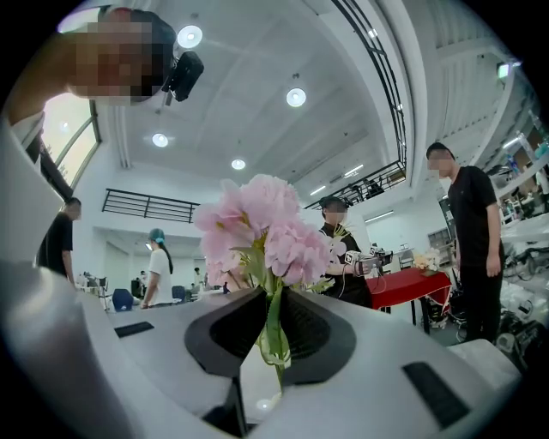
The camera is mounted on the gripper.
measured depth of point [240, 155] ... 5.21 metres
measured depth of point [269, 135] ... 4.53 metres
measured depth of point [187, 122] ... 3.26 metres
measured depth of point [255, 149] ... 5.08 metres
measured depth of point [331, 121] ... 4.06 metres
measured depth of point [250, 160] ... 5.60 metres
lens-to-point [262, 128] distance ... 4.20 metres
